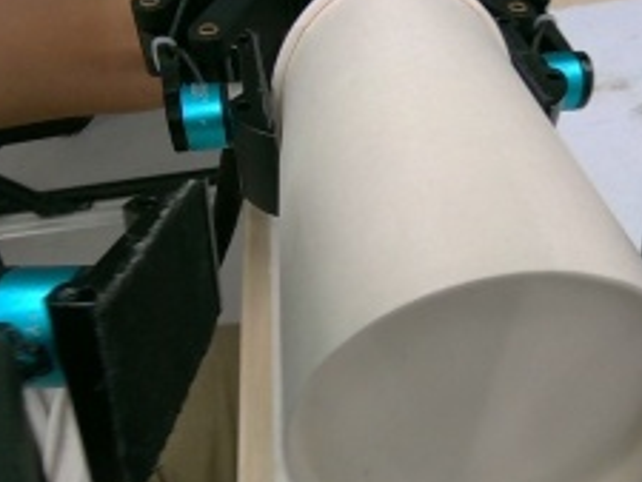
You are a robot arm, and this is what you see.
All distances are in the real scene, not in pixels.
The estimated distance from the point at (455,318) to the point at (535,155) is 2.7 centimetres.
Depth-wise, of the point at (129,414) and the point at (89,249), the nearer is the point at (129,414).
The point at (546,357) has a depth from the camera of 7.1 centimetres.
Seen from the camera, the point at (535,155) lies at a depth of 8.0 centimetres.
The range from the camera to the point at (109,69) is 34.2 centimetres.
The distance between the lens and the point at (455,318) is 6.6 centimetres.
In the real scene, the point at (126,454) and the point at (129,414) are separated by 0.5 centimetres, point to point.
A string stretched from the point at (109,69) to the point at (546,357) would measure 32.2 centimetres.
